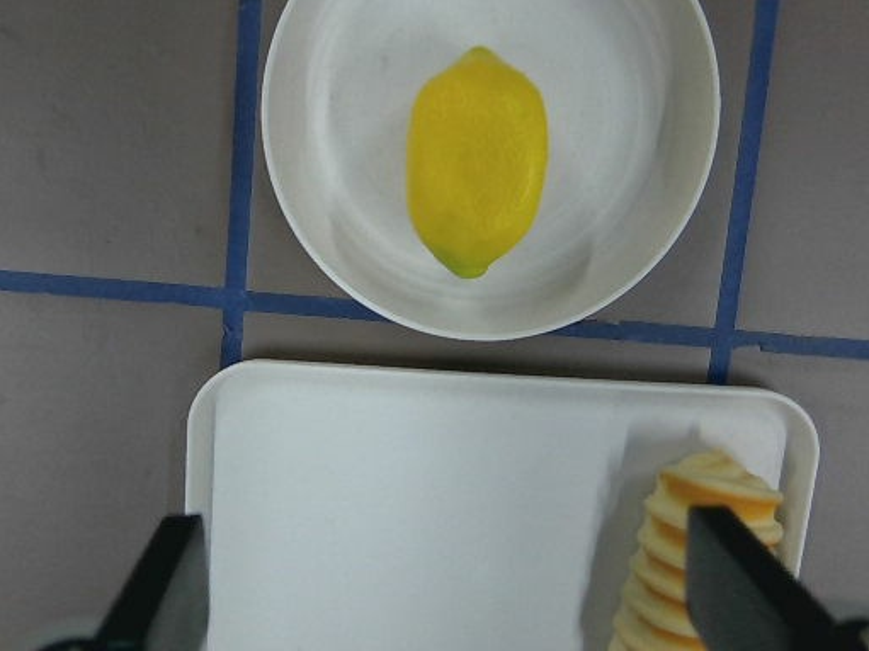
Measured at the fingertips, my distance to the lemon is 17.6cm.
